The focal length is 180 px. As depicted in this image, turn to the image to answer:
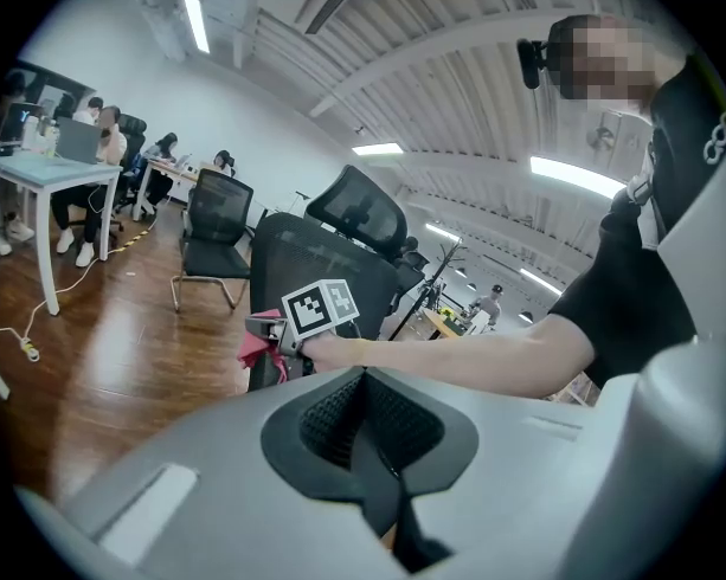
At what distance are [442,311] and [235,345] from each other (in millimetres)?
2161

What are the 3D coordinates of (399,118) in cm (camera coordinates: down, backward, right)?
(-255.7, -200.0, 55.9)

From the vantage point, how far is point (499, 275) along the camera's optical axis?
148.19 inches

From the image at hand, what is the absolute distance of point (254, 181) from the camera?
262.7 centimetres

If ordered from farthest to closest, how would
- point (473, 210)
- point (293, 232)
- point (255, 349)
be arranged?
1. point (473, 210)
2. point (293, 232)
3. point (255, 349)

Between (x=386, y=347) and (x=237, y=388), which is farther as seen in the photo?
(x=237, y=388)

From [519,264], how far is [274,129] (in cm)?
579.3

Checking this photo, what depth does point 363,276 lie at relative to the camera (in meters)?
0.55

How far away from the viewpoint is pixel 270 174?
271.8 cm

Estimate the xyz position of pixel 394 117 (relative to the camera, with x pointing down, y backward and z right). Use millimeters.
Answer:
(-2607, -2022, 494)

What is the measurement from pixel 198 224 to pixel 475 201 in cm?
416.0

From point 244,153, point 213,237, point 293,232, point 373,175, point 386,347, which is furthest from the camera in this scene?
point 373,175

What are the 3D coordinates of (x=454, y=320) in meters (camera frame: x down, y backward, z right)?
(0.365, -1.983, 1.083)

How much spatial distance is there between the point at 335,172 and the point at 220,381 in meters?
3.99

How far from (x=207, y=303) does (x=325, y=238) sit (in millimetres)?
1432

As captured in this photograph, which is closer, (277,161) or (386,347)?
(386,347)

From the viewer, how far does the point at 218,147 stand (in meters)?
1.98

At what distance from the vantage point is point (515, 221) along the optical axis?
252.7 cm

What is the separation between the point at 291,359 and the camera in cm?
24.8

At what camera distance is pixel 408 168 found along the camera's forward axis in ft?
9.75

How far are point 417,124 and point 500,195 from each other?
1715 mm

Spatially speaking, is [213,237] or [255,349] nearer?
[255,349]

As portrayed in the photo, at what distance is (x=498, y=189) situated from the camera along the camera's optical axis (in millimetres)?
2168
